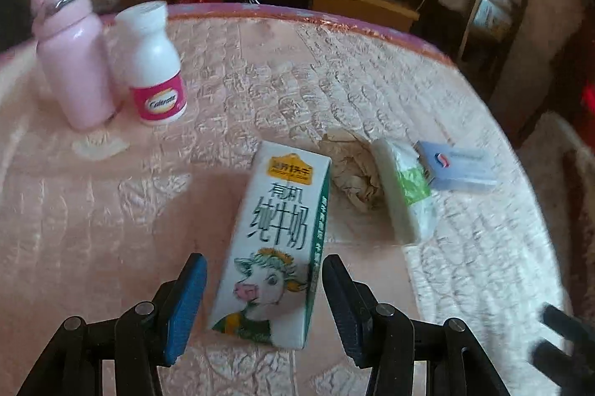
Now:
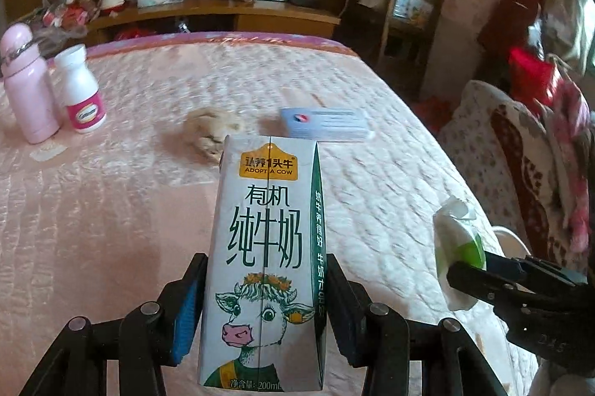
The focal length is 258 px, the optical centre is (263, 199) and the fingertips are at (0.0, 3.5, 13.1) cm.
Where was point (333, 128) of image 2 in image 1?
[470, 179]
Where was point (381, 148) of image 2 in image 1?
[501, 206]
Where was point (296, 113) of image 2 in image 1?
[436, 151]
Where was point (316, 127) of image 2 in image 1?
[457, 176]
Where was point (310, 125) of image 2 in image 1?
[452, 173]
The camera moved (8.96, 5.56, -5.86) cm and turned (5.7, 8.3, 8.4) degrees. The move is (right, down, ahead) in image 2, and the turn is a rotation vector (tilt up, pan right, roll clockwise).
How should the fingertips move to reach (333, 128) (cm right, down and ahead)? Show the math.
Same point in image 1: (470, 179)
Lens distortion: too large to triangulate
Depth ≈ 28.3 cm
Right of the camera ≈ 8.0 cm
Down from the camera ≈ -8.2 cm
Offset = (right, down, depth) − fingertips = (8.0, -8.2, 28.3) − (0.0, 3.5, 13.1) = (8.0, -11.7, 15.2) cm
Is that point where the fingertips would close? no
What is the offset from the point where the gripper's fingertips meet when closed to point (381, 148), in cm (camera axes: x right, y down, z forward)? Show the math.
Same point in image 1: (501, 206)
Lens distortion: too large to triangulate
Depth ≈ 30.3 cm
Right of the camera ≈ 15.1 cm
Down from the camera ≈ -6.5 cm
Offset = (right, down, depth) − fingertips = (15.1, -6.5, 30.3) − (0.0, 3.5, 13.1) = (15.1, -10.0, 17.2) cm
Is that point where the fingertips would close? no
